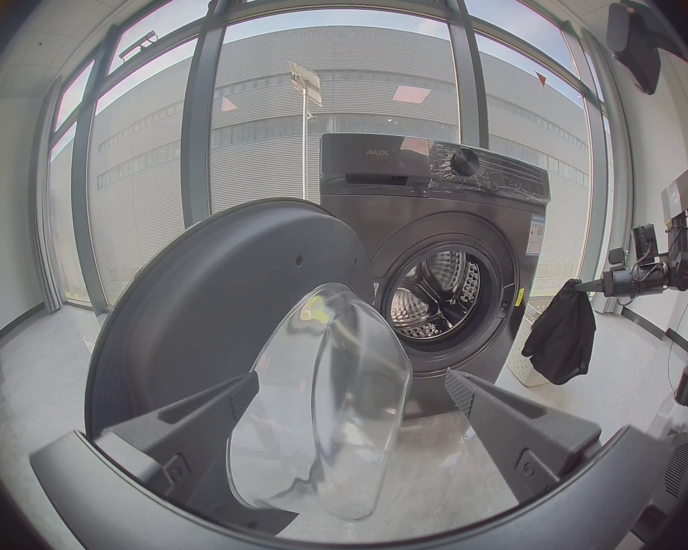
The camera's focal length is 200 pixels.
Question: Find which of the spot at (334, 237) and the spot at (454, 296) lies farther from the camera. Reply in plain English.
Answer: I think the spot at (454, 296).

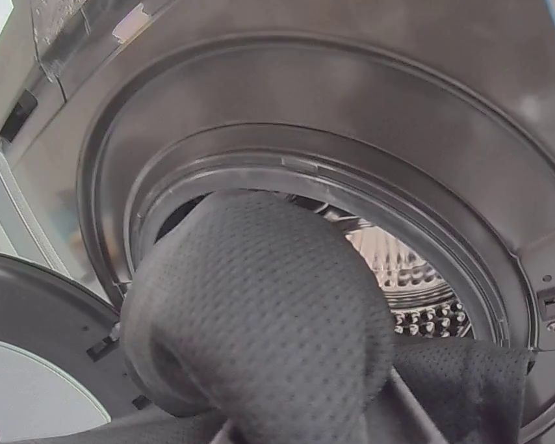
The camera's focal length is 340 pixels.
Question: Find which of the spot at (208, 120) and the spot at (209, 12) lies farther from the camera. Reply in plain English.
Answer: I think the spot at (208, 120).

